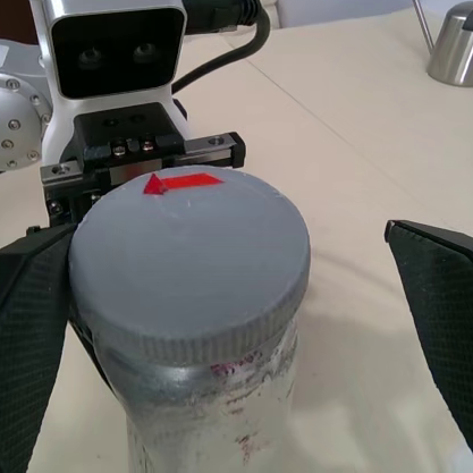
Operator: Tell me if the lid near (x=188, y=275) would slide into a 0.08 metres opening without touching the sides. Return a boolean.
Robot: True
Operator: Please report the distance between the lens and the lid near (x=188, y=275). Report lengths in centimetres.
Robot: 8.4 centimetres.
